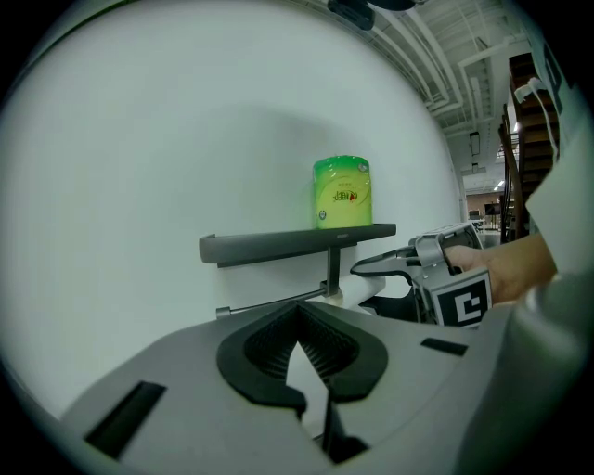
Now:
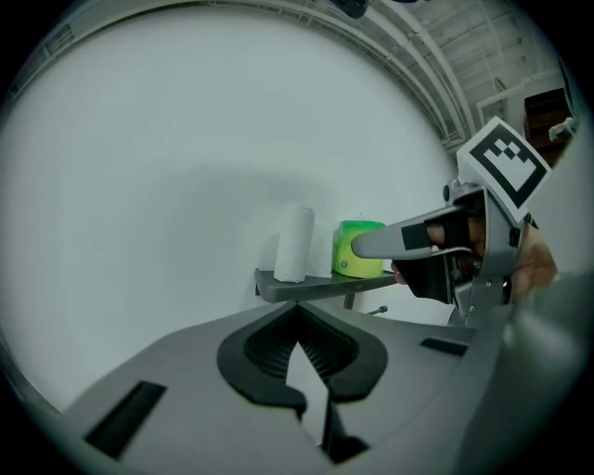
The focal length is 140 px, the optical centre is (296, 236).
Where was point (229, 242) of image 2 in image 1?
[176, 206]
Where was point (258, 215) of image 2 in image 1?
[207, 169]
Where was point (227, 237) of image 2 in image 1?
[174, 200]
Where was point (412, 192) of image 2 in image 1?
[398, 143]
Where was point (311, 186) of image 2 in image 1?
[271, 131]
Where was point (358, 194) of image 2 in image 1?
[334, 139]
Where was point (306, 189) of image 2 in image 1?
[265, 134]
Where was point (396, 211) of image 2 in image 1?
[383, 160]
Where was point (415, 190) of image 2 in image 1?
[401, 142]
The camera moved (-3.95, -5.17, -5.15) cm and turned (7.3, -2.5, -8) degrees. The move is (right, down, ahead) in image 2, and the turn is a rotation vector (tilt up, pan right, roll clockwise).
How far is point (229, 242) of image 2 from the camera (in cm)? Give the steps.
In image 1: (176, 206)
Lens distortion: too large to triangulate
Estimated depth ≈ 21.7 cm
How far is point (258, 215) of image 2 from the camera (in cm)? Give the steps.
In image 1: (207, 169)
Lens distortion: too large to triangulate
Estimated depth ≈ 23.5 cm
